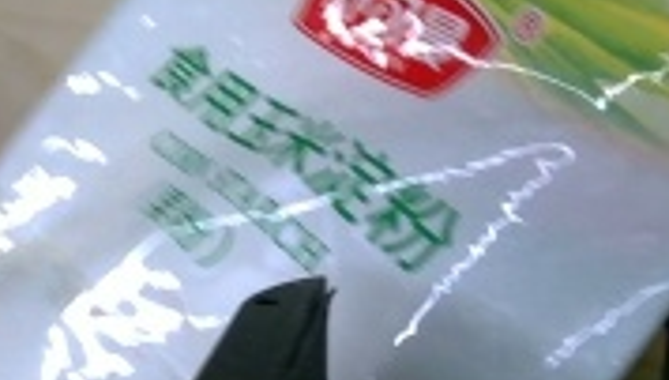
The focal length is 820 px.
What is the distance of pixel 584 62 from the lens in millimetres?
113

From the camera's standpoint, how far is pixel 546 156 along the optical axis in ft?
0.354

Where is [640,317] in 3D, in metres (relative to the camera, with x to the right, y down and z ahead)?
(0.031, 0.013, 0.080)

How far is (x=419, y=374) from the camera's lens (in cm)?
10.1

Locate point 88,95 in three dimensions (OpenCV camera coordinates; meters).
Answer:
(-0.046, -0.017, 0.161)

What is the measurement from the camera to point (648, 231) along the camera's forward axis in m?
0.093

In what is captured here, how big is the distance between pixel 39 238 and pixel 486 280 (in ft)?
0.256

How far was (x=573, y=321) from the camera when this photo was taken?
95 millimetres

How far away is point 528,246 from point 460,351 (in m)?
0.016

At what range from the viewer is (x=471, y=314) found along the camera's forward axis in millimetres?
101

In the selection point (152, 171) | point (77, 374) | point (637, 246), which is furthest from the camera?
point (152, 171)

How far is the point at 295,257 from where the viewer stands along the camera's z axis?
0.380ft

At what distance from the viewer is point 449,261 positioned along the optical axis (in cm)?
10.6

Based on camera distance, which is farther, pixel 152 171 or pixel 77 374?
pixel 152 171

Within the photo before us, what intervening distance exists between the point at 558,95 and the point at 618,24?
13 mm

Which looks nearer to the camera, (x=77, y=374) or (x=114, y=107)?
(x=77, y=374)

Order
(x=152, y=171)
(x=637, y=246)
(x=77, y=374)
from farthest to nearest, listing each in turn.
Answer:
1. (x=152, y=171)
2. (x=77, y=374)
3. (x=637, y=246)

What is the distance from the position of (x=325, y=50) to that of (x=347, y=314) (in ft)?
0.177

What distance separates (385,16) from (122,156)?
51 mm

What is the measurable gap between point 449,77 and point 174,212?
4.7cm

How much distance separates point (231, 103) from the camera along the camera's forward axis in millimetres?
143

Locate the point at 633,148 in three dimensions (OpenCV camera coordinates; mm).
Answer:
(38, -5, 103)
